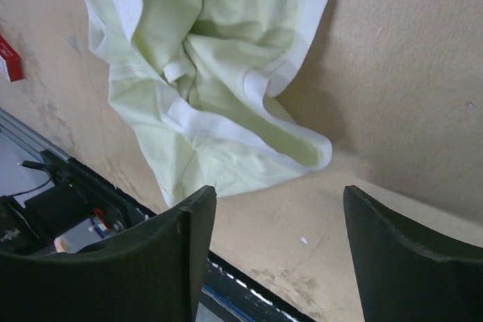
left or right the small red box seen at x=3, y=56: left
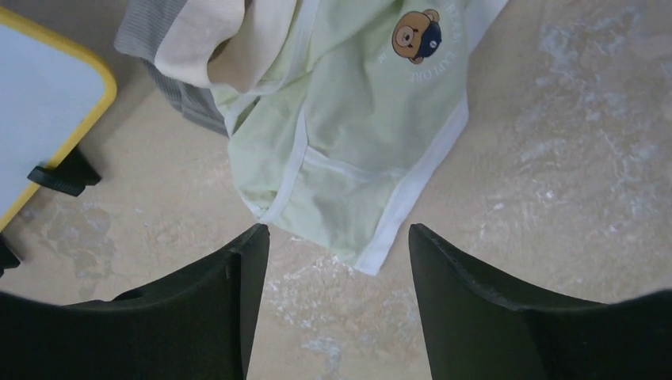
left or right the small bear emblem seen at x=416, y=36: right
